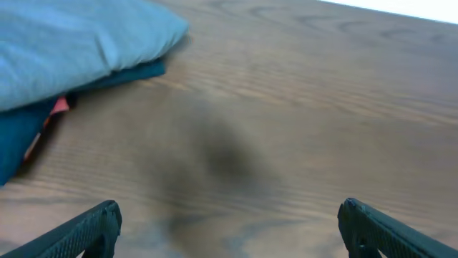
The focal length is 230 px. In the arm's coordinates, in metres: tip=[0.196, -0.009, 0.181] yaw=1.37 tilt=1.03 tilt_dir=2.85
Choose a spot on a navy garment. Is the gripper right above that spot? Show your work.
Navy garment: pixel (21, 129)
Where the gripper would land: (203, 251)
Offset right in the picture ≈ -0.207 m
Offset up in the picture ≈ 0.109 m
Picture right, in the arm's axes = (cos(yaw), sin(yaw)) = (cos(1.37), sin(1.37)) = (0.199, 0.980)
Picture up, in the arm's axes = (-sin(yaw), cos(yaw)) = (-0.980, 0.199)
Move = offset right · picture right + offset up · picture up = -0.207 · (0.199, 0.980) + 0.109 · (-0.980, 0.199) = (-0.148, -0.181) m
Target = tip + move = (0.196, -0.009) + (-0.148, -0.181) = (0.048, -0.190) m
Distance to move = √((-0.148)² + (-0.181)²) = 0.234 m
Lined up (within 0.02 m)? 0.234 ≥ 0.02, so no
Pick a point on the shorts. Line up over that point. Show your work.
Shorts: pixel (79, 43)
Where the gripper would land: (203, 251)
Offset right in the picture ≈ -0.156 m
Offset up in the picture ≈ 0.192 m
Picture right, in the arm's axes = (cos(yaw), sin(yaw)) = (cos(1.37), sin(1.37)) = (0.199, 0.980)
Picture up, in the arm's axes = (-sin(yaw), cos(yaw)) = (-0.980, 0.199)
Move = offset right · picture right + offset up · picture up = -0.156 · (0.199, 0.980) + 0.192 · (-0.980, 0.199) = (-0.219, -0.115) m
Target = tip + move = (0.196, -0.009) + (-0.219, -0.115) = (-0.023, -0.124) m
Distance to move = √((-0.219)² + (-0.115)²) = 0.247 m
Lined up already (within 0.02 m)? 0.247 ≥ 0.02, so no
